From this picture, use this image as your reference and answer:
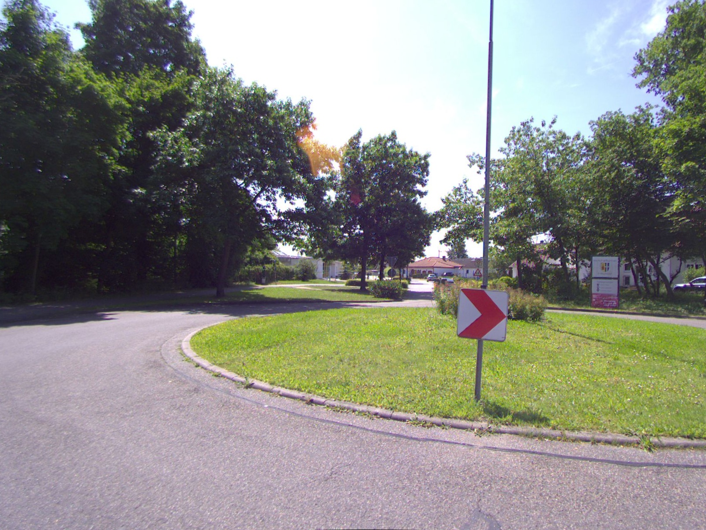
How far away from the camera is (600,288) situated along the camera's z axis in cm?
2150

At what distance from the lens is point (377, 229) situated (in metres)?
33.5

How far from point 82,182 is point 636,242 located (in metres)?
27.0

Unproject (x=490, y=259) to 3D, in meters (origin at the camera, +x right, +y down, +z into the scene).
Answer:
(19.20, -0.71, 60.16)

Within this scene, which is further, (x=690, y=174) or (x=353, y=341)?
(x=690, y=174)

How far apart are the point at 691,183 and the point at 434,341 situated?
720 inches

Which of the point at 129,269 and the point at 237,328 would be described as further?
the point at 129,269

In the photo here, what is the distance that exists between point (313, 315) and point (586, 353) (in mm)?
6702

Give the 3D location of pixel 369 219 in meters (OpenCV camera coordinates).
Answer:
(1.33, -3.32, 33.36)

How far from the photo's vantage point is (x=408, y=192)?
3909 centimetres

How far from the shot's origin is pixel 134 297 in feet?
62.1

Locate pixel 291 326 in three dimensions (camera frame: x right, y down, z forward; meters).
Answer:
(-1.32, 1.27, 9.47)

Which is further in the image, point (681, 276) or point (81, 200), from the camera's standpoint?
point (681, 276)

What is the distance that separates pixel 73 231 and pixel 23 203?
4361mm

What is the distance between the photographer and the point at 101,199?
1751 cm

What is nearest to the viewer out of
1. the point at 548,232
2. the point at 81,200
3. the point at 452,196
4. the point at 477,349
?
the point at 477,349

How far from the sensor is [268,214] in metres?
21.3

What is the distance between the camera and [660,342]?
747 centimetres

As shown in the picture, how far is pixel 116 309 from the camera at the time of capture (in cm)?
1500

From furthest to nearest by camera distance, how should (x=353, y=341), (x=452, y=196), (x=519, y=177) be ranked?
(x=452, y=196)
(x=519, y=177)
(x=353, y=341)

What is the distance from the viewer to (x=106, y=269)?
70.0 feet

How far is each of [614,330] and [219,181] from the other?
54.1 ft

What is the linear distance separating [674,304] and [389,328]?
17996 millimetres
